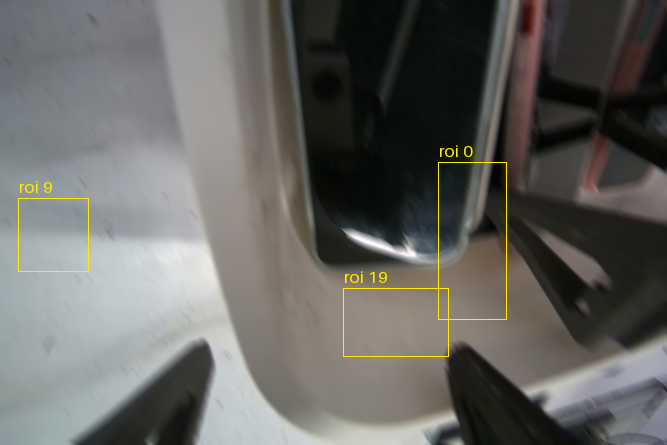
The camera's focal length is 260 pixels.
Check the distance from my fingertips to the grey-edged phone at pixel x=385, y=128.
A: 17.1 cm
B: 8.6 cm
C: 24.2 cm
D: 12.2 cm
B
